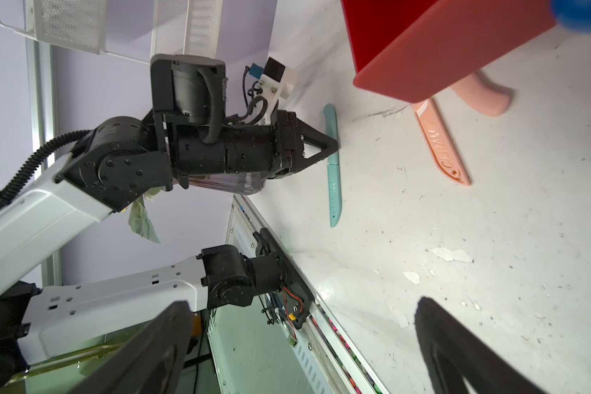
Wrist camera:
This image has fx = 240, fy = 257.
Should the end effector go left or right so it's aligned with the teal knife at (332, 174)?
Right
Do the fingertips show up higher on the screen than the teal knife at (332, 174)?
No
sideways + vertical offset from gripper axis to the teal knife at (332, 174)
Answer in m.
0.047 m to the right, 0.067 m down
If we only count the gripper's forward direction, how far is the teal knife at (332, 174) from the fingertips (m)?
Roughly 0.256 m
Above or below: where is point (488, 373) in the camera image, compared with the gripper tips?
Below
